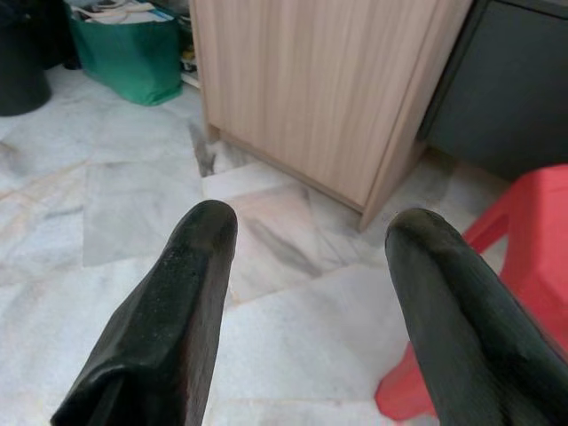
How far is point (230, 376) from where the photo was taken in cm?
71.9

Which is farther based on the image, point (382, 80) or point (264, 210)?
point (264, 210)

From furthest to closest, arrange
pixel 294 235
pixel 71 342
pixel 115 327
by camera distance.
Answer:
pixel 294 235, pixel 71 342, pixel 115 327

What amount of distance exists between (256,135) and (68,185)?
0.54m

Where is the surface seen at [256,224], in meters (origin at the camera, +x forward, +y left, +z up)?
(0.971, 0.080, -0.033)

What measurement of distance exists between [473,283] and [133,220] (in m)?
0.98

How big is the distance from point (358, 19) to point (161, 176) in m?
0.69

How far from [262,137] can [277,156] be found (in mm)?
66

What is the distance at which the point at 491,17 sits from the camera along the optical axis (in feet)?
2.15

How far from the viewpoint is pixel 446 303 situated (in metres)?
0.07

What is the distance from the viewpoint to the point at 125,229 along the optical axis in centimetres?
92.9

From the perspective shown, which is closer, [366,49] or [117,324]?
[117,324]

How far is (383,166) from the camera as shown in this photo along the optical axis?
2.649 ft

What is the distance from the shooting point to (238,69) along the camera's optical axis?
2.924 ft

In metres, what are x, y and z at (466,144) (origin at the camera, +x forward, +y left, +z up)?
(0.835, -0.413, 0.156)

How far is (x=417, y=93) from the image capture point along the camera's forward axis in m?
0.69

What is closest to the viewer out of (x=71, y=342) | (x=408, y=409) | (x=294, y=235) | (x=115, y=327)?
(x=115, y=327)

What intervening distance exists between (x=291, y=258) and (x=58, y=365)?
0.54 meters

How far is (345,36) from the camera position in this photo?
67.2cm

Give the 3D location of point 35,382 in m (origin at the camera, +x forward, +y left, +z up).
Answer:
(0.689, 0.479, -0.326)

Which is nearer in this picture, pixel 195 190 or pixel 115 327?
pixel 115 327

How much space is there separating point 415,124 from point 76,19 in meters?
1.05

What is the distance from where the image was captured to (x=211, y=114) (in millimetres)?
1060
